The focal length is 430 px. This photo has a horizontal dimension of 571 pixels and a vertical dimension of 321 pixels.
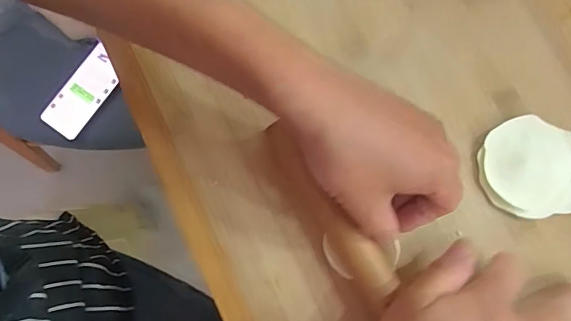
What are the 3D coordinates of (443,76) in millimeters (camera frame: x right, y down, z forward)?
(127, -68, 362)

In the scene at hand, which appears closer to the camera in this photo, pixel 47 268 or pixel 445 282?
pixel 445 282

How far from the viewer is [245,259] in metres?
0.313

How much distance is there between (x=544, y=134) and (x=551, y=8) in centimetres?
11.3

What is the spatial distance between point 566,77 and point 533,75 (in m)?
0.025

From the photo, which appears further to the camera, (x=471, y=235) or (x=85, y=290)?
(x=85, y=290)

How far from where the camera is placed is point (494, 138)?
343 millimetres

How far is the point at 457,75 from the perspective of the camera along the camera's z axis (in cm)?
36.4

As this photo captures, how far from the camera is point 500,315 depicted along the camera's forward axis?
0.898 ft

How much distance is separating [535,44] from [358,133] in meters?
0.232

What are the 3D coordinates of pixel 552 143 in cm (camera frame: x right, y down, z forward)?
(20.3, -1.3, 34.8)

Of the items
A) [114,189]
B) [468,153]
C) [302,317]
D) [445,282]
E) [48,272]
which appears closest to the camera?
[445,282]

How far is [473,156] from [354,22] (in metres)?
0.142

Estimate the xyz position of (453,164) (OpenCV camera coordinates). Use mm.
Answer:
(93, 2, 251)

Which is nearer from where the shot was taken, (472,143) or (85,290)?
(472,143)

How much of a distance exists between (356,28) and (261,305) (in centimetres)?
23.1

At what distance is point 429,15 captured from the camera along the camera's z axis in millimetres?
372

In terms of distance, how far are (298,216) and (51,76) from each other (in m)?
0.520

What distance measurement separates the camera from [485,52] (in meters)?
0.369

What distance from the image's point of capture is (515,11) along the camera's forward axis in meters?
0.377

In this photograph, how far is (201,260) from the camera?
1.015ft

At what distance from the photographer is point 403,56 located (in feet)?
1.189

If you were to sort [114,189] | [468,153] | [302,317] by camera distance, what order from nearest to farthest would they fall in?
[302,317]
[468,153]
[114,189]
